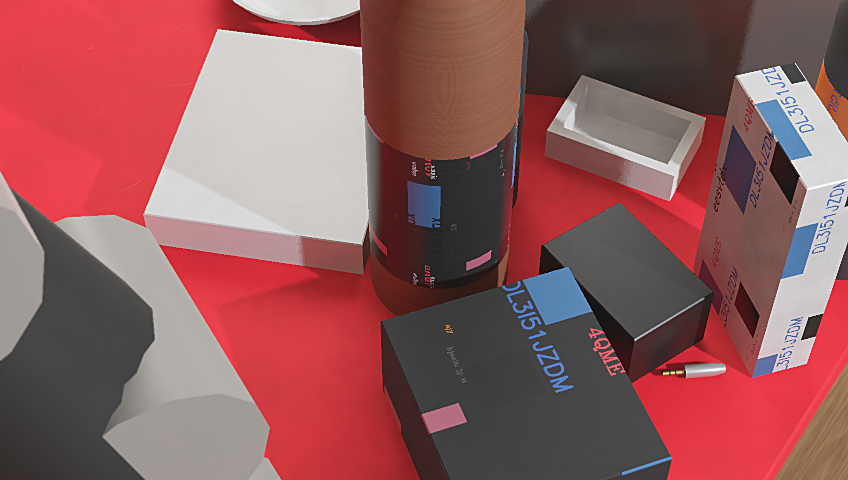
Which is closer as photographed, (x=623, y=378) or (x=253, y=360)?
(x=623, y=378)

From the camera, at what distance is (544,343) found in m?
0.856

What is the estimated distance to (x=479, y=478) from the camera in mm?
799

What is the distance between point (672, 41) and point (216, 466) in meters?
0.584

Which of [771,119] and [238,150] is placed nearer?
[771,119]

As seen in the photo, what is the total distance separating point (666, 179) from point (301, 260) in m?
0.247

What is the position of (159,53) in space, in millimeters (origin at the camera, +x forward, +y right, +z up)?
(1111, -194, 137)

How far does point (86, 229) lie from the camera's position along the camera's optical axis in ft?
1.792

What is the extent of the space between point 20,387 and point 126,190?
1.926 ft

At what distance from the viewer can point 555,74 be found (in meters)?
1.066

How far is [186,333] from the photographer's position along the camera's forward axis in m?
0.525

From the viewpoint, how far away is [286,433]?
90.1 cm

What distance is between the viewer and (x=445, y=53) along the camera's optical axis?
0.772 meters

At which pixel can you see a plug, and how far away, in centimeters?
(697, 370), 92.1 centimeters

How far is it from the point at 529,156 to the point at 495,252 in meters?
0.146

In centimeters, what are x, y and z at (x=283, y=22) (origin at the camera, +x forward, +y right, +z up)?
(109.9, -10.2, 15.8)

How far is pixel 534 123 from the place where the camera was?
1066mm

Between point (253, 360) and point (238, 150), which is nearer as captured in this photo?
point (253, 360)
